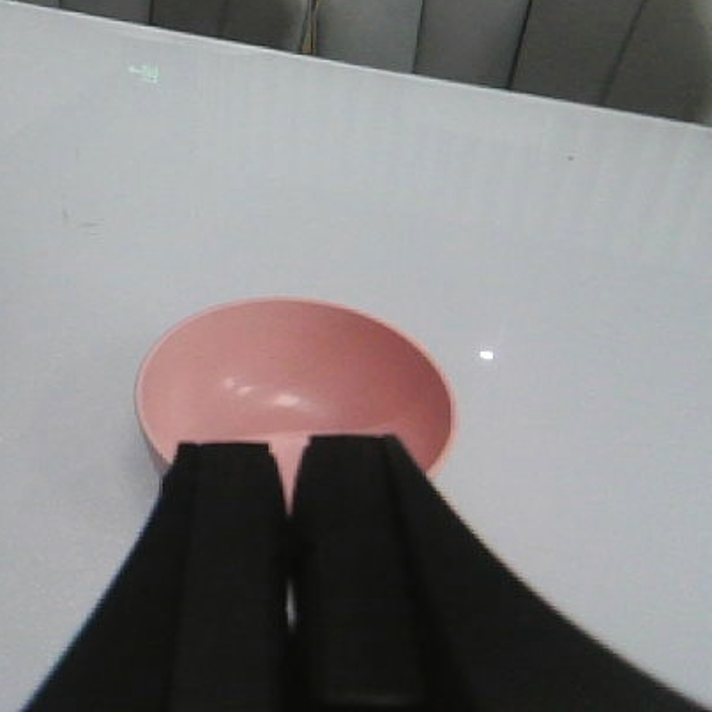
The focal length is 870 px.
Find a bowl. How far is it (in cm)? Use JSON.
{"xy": [280, 371], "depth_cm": 42.6}
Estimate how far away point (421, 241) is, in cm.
59.6
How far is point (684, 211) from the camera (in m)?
0.659
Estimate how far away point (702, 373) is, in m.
0.497
